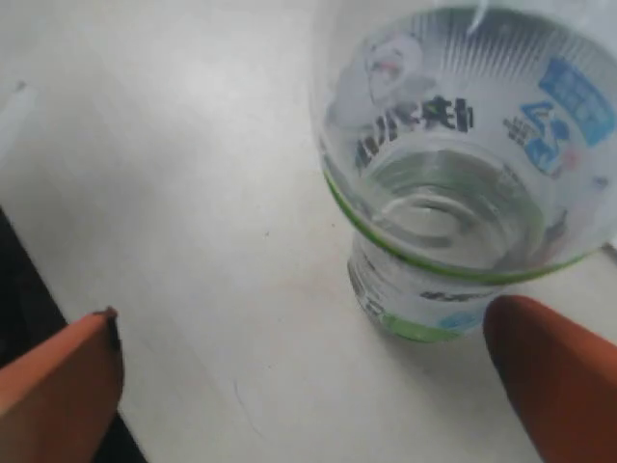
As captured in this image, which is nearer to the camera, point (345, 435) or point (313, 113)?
point (345, 435)

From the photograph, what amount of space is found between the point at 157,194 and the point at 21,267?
0.084 metres

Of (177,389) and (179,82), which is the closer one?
(177,389)

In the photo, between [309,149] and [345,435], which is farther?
[309,149]

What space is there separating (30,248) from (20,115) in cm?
9.4

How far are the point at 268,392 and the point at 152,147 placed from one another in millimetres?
156

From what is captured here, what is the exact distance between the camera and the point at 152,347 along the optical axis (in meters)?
0.237

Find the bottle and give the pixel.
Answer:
(463, 183)

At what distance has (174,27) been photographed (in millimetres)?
318

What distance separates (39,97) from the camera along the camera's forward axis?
1.015 ft

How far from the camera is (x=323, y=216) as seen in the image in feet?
0.826

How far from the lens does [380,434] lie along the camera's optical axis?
0.210m

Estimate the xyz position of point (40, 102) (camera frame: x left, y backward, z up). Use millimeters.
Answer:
(171, -308, 70)

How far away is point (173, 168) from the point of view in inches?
10.86

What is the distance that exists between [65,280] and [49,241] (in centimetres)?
2.7

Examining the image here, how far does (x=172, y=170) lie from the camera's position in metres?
0.275

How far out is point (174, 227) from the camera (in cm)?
26.1

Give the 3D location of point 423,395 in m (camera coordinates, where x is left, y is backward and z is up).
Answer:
(-0.052, -0.213, -0.082)
